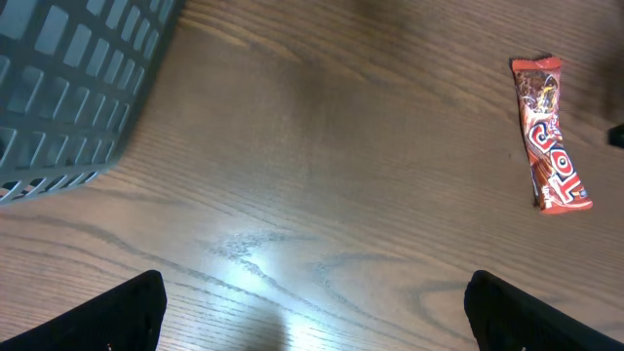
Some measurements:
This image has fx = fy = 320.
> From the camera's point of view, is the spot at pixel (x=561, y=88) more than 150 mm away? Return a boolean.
true
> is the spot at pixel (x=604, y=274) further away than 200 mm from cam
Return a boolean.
true
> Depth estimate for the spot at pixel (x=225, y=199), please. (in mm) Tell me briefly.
It's about 347 mm away.
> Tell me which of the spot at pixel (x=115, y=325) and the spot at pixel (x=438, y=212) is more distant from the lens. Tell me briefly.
I think the spot at pixel (x=438, y=212).
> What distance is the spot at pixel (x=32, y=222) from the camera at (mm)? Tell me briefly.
Estimated at 335 mm.
